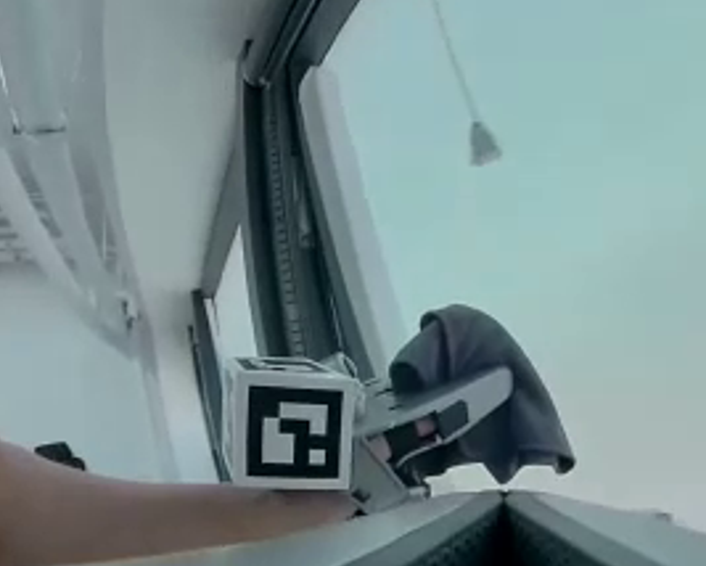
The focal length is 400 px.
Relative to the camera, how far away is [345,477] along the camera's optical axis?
0.761ft

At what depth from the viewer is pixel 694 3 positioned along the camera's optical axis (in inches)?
7.10

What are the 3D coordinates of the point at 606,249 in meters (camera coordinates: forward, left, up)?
(0.279, -0.202, 0.030)

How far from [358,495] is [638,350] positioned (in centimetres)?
24.3

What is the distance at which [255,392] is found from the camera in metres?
0.232

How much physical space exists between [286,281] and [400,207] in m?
0.194

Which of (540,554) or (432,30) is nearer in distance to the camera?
(540,554)

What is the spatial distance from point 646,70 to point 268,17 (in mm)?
538

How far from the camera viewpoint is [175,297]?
2.113 m

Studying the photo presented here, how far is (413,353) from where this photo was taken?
288mm

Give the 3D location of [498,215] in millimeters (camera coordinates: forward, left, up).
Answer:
(382, -141, 70)

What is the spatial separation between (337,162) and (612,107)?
0.441 meters

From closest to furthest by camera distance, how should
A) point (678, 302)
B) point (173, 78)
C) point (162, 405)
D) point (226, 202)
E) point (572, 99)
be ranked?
point (678, 302), point (572, 99), point (173, 78), point (226, 202), point (162, 405)

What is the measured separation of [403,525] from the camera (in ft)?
0.272

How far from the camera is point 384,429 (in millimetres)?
258

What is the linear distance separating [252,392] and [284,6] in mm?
537

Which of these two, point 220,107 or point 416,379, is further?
point 220,107

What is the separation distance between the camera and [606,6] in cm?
24.4

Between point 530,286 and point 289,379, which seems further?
point 530,286

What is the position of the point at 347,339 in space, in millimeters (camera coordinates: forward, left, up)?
(601, 9, -82)

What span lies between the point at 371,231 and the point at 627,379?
0.410 meters

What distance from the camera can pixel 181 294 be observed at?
6.869 ft

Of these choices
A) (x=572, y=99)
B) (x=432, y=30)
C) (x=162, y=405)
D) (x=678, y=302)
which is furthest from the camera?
(x=162, y=405)
